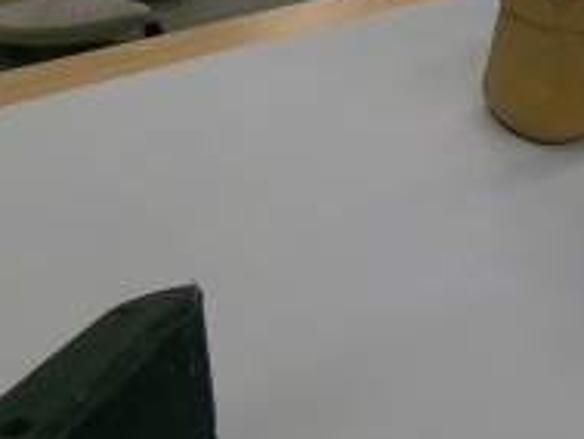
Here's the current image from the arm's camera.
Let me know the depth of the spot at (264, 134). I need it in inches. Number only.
14.6
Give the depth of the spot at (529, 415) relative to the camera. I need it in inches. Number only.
8.2
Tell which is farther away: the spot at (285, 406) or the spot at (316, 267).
spot at (316, 267)
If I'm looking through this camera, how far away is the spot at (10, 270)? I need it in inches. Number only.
12.0
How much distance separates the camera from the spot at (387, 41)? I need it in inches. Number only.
17.5
